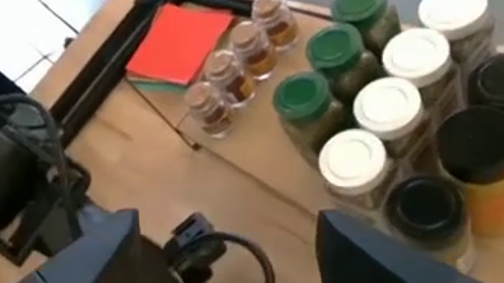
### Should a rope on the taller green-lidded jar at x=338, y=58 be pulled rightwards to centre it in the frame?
no

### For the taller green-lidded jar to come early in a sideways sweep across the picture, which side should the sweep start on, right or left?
right

